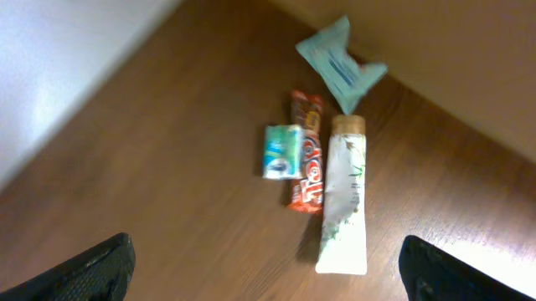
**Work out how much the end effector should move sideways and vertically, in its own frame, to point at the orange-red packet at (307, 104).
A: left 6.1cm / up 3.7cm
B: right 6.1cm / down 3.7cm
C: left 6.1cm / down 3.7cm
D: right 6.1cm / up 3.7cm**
B

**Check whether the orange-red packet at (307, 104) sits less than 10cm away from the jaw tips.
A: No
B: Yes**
A

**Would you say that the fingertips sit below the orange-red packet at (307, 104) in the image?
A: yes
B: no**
A

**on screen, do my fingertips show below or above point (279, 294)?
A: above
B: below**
A

